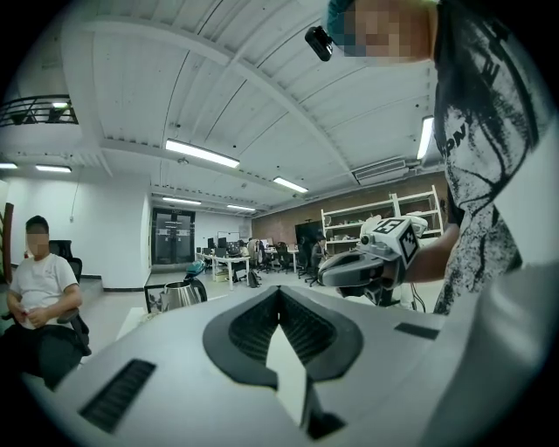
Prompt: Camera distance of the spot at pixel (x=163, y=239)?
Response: Around 170.8 in.

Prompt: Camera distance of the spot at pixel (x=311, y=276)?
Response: Around 140.3 in.

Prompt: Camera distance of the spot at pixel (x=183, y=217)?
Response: Around 198.3 in.

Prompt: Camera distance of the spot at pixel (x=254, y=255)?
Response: Around 149.6 in.

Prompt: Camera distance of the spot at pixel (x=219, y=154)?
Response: Around 72.5 in.

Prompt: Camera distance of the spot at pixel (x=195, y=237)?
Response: Around 193.7 in.

